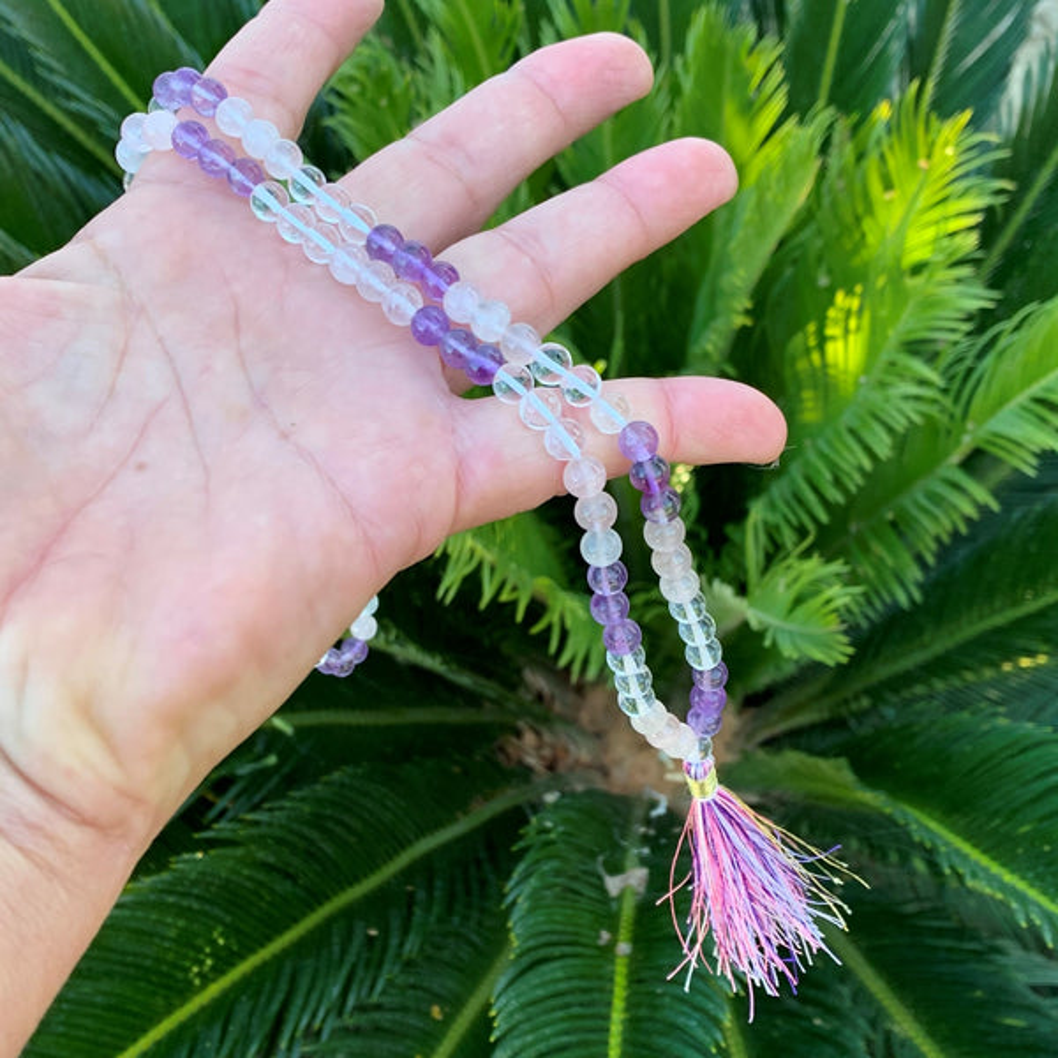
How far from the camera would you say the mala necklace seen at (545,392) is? 330 mm
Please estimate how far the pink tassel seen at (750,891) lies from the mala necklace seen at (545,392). 108 mm
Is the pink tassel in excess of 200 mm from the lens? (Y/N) Y
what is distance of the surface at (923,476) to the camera 371 mm
